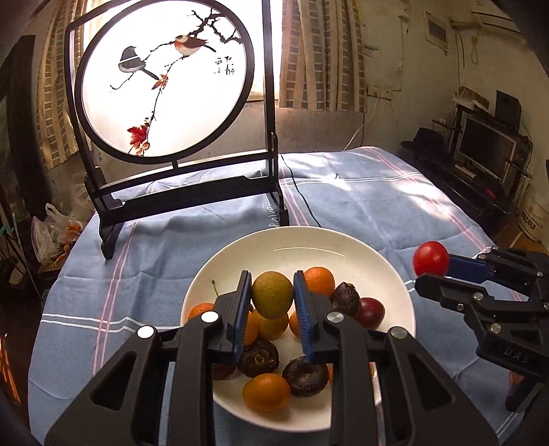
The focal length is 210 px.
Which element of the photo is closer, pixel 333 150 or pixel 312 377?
pixel 312 377

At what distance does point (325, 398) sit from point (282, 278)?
5.65 inches

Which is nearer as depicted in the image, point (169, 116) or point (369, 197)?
point (169, 116)

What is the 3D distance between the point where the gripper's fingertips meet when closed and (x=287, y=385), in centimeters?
10.1

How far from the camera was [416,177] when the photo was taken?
0.466 metres

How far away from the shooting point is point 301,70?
70.1cm

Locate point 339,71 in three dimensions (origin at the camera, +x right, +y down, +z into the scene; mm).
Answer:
(295, -667, 699)

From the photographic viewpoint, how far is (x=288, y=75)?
720mm

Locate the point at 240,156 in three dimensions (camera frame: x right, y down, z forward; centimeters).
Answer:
(-5.3, -11.7, 34.1)

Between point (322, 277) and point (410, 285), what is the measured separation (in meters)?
0.148

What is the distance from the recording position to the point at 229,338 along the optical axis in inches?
2.77

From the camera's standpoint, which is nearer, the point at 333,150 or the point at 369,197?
the point at 369,197

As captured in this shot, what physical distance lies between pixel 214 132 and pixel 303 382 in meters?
0.355

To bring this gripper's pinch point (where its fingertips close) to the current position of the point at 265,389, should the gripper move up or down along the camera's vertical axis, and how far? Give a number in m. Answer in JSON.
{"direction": "down", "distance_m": 0.096}

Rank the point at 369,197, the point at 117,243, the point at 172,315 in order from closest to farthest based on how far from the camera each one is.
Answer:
the point at 172,315 → the point at 117,243 → the point at 369,197

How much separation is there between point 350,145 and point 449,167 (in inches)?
23.06

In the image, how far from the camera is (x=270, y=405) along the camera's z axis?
0.413ft

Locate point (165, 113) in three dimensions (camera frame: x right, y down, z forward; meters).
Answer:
(-0.165, -0.174, 0.265)

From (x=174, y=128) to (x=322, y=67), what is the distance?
2.382 feet

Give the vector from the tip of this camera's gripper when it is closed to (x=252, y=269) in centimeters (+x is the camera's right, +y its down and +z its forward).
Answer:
(-2.5, 2.3, 14.1)

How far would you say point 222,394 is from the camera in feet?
0.451

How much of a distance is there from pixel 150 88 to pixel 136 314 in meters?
0.320

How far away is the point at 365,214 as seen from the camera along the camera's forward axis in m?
0.375

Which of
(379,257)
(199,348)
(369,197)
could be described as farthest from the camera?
(369,197)

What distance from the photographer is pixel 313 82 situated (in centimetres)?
69.8

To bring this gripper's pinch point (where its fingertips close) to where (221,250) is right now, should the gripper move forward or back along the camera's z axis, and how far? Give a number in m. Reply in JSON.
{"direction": "forward", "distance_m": 0.134}

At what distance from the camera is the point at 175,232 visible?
0.342 metres
